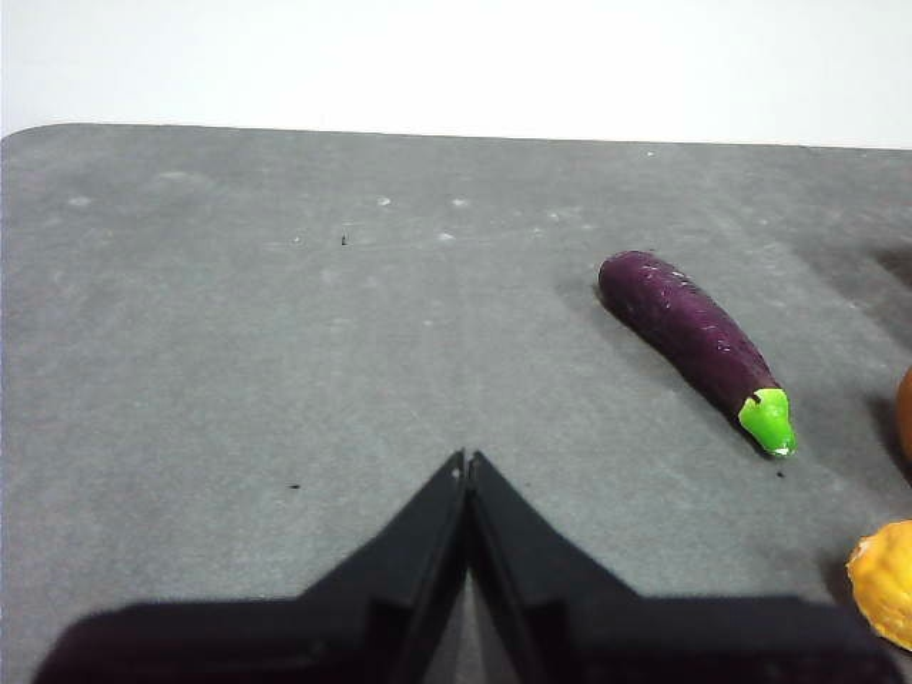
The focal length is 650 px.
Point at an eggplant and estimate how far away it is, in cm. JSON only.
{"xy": [644, 291], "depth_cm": 38.6}
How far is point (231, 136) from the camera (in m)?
0.675
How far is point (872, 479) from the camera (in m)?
0.300
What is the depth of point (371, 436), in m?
0.305
